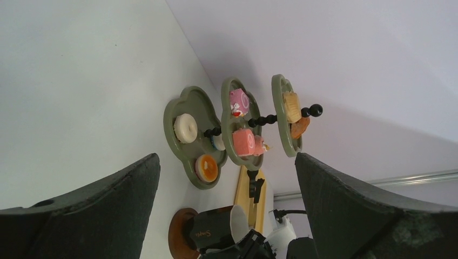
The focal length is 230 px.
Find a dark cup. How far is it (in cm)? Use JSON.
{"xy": [216, 227], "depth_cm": 41.8}
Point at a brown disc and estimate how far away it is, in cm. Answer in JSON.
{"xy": [180, 247], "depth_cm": 45.2}
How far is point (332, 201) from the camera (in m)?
0.097
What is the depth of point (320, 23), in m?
0.615
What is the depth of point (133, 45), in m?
0.484
